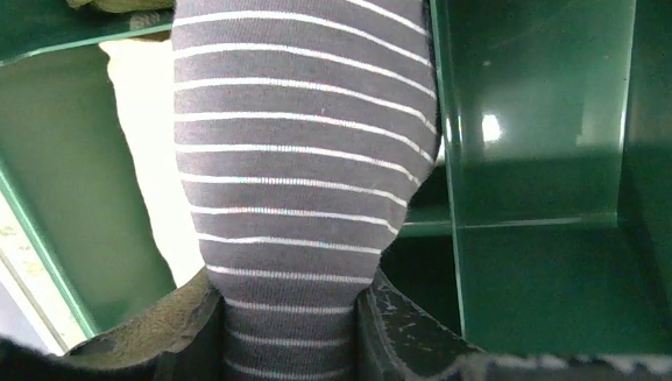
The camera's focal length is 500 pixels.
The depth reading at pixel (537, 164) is 19.8 centimetres.
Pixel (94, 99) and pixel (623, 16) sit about 19.7 centimetres from each other.
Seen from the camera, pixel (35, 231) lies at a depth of 17.4 centimetres.
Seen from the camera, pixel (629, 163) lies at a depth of 18.3 centimetres.
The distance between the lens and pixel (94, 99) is 20.3 centimetres.
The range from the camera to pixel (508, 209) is 21.1 centimetres.
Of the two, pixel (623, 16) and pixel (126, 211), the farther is pixel (126, 211).
